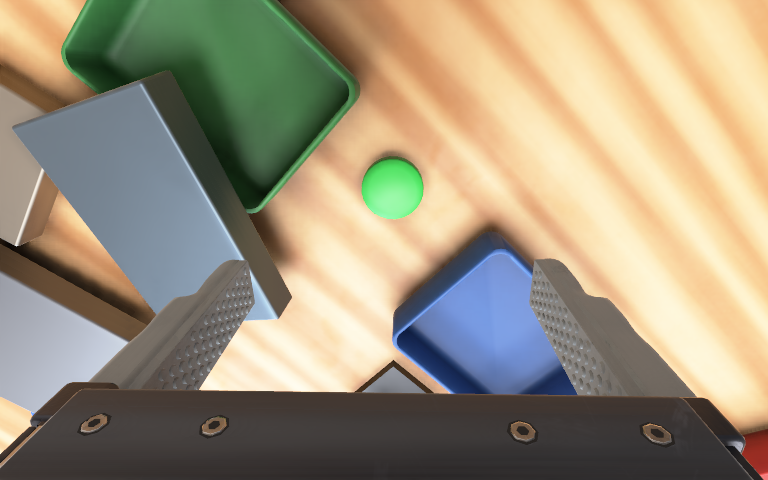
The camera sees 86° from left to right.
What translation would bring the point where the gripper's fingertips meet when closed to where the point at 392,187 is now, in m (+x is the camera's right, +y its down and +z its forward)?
(0.003, -0.050, 0.095)

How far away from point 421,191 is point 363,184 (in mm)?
37

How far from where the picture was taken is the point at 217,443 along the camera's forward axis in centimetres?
6.5

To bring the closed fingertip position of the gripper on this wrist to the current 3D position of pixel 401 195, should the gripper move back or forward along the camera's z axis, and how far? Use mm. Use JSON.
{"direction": "forward", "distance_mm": 97}

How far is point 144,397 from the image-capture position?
0.246ft

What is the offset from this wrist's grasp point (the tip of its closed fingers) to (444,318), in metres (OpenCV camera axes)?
(0.043, 0.041, 0.140)

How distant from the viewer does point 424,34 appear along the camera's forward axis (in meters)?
0.235

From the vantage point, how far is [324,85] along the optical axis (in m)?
0.245

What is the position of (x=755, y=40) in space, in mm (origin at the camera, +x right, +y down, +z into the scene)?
(208, -111, 229)

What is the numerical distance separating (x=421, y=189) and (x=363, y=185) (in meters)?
0.037

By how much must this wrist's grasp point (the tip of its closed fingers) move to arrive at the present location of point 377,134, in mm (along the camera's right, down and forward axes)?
(-6, -83, 95)

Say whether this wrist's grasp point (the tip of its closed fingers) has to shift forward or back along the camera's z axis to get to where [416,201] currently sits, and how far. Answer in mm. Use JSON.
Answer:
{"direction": "forward", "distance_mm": 99}

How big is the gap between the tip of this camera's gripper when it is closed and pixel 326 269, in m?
0.140

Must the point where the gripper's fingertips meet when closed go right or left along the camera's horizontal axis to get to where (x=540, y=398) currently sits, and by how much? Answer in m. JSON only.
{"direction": "right", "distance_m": 0.025}

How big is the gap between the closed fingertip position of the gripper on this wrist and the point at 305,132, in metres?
0.135

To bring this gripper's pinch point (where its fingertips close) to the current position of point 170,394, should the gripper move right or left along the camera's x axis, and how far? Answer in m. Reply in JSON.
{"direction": "left", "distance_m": 0.041}

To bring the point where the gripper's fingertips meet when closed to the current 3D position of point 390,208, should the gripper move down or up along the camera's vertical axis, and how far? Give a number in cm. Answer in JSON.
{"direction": "up", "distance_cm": 3.7}

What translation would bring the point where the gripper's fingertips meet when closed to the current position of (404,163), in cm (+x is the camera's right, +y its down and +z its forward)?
(1.1, -6.4, 9.1)

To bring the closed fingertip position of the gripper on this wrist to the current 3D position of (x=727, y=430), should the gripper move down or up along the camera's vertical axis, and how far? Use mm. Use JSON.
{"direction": "down", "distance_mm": 20}

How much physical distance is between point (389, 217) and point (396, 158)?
0.126 ft
